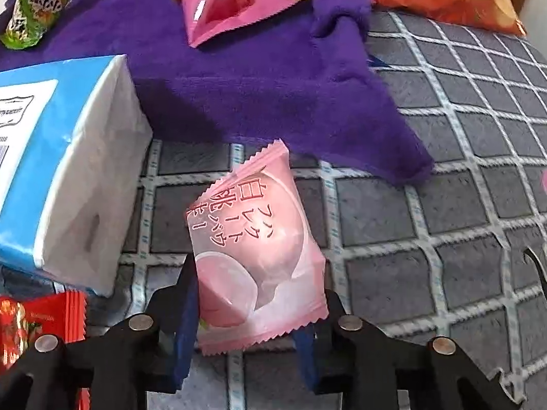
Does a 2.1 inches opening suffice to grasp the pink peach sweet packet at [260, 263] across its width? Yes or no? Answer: yes
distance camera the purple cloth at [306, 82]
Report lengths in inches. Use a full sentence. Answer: From where the picture was taken, the purple cloth at [306, 82] is about 5.1 inches away.
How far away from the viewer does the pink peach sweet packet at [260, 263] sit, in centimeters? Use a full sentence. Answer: Along the camera's viewing axis, the pink peach sweet packet at [260, 263] is 9.5 centimeters out.
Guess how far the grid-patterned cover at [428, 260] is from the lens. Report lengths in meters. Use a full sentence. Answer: Relative to the camera, the grid-patterned cover at [428, 260] sits at a depth of 0.120 meters.
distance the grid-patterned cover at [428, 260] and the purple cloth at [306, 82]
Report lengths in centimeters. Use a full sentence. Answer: From the grid-patterned cover at [428, 260] to the purple cloth at [306, 82] it is 9.6 centimeters.
